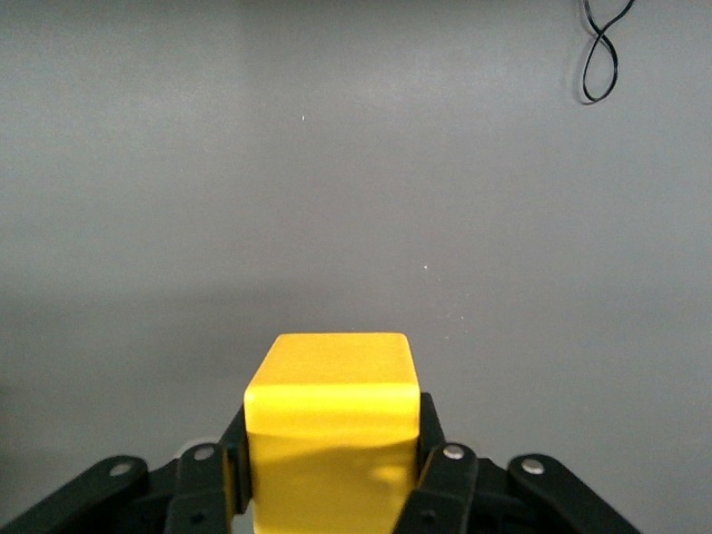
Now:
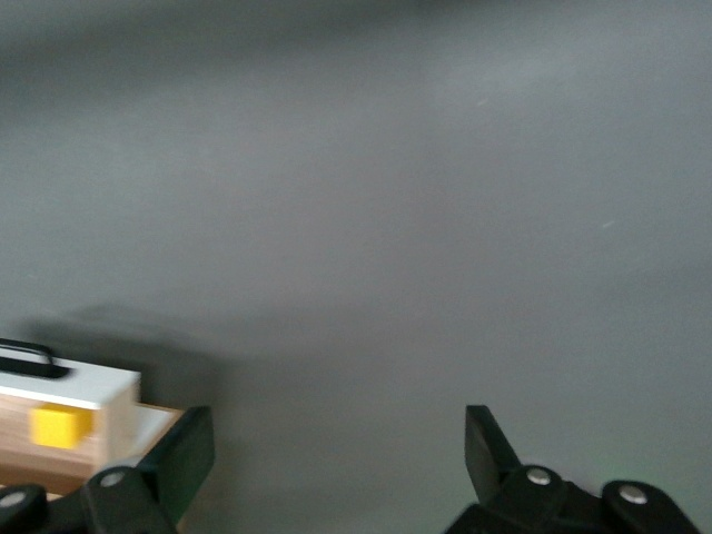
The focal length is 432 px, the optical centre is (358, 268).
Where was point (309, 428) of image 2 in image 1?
[99, 447]
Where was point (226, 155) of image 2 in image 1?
[11, 128]
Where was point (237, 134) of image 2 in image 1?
[26, 106]
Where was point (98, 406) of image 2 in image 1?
out of view
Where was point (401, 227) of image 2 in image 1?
[211, 240]
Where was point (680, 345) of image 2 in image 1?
[491, 398]
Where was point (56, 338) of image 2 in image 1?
out of view
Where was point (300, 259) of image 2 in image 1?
[96, 260]
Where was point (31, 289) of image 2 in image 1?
out of view
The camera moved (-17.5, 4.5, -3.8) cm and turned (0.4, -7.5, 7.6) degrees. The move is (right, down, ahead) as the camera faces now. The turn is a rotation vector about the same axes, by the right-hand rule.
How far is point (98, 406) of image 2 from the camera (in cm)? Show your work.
Same point in image 1: out of view, so can't triangulate
Estimated depth ≈ 50.5 cm
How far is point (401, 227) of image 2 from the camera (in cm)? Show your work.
Same point in image 1: (211, 240)
Lens distortion: small
Corrected for the turn = (211, 240) rotated by (-0.4, 7.5, -7.6) degrees = (270, 259)
Shift in x = 270 - 401 = -131 px
Pixels from centre = 270 - 358 = -88 px
Depth = (focal length × move right - pixels from centre × move ahead) / shift = (432 × (-17.5) - (-88) × (-3.8)) / (-131) = (-7560 - 334.4) / (-131) = -7894.4 / (-131) = 60.3 cm
